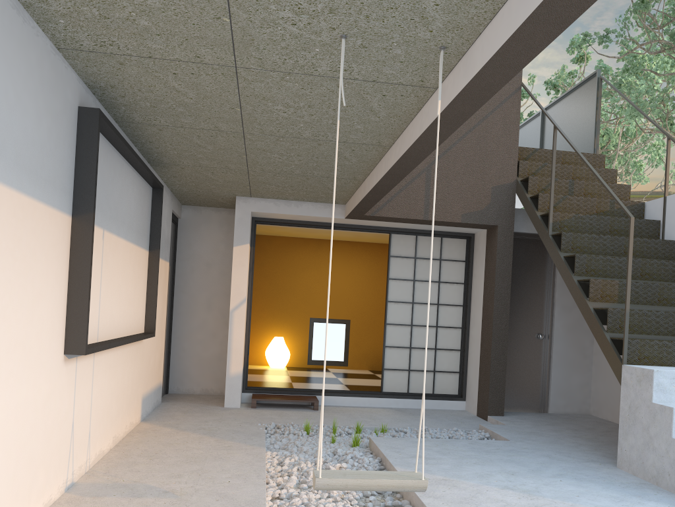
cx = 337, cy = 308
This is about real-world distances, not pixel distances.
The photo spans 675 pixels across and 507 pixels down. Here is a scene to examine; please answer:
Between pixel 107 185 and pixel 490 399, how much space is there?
4.25 m

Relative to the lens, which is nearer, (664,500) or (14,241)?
(14,241)

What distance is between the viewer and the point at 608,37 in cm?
680

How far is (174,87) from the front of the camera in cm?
307

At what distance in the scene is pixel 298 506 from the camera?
10.5ft

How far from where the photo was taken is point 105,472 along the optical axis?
354 centimetres

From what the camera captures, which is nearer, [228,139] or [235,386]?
[228,139]

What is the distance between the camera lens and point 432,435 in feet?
16.9

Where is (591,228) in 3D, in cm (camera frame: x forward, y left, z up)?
(542, -237, 74)

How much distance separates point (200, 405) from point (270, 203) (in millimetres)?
2224

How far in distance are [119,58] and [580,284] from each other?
3.84m

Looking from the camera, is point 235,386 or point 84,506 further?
point 235,386

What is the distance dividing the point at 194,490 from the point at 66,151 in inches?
75.7

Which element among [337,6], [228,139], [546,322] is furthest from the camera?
[546,322]

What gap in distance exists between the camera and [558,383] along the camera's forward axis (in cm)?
647

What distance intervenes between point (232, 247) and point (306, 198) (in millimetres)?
1352

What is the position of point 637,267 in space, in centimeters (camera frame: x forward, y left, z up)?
(495, -255, 35)

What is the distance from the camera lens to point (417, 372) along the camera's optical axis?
676 cm

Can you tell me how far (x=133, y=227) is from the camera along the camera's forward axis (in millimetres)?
4306

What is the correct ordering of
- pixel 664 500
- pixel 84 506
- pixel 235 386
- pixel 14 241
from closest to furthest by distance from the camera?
pixel 14 241 < pixel 84 506 < pixel 664 500 < pixel 235 386

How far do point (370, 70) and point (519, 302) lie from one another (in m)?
4.38

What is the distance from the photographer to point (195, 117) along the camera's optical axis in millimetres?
3539

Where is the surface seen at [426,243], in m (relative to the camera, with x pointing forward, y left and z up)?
(6.77, -1.04, 0.76)
